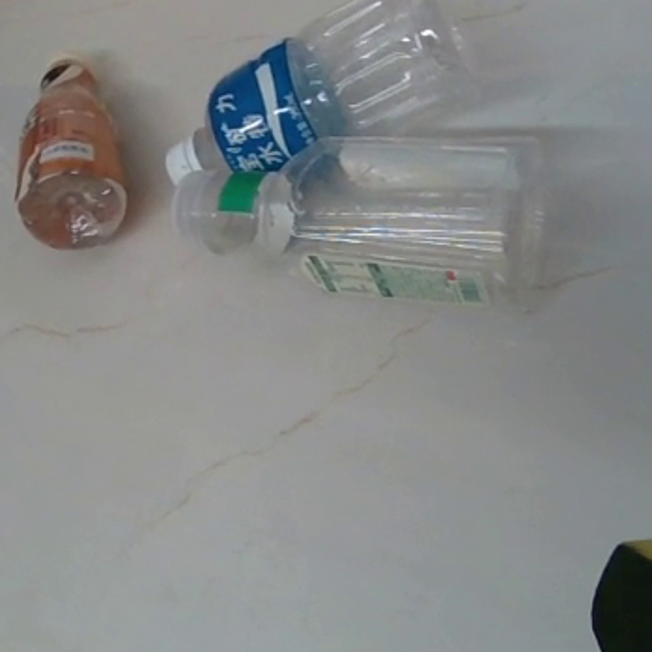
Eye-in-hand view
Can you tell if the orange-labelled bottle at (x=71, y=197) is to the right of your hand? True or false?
false

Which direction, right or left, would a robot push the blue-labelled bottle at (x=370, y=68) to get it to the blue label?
left

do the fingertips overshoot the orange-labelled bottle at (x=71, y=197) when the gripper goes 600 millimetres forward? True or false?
true

